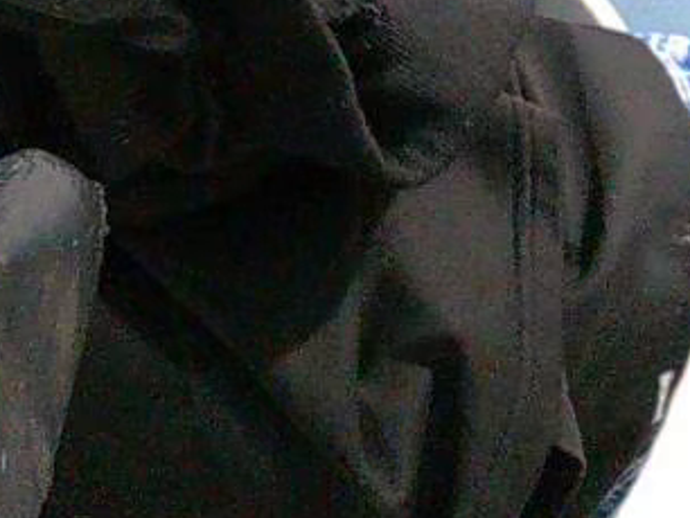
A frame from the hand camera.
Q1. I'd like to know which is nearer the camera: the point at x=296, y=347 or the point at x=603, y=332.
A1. The point at x=296, y=347 is in front.

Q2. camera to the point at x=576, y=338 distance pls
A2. Somewhere near 0.302 m.

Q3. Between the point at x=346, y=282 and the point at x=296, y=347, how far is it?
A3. Estimated: 0.024 m.

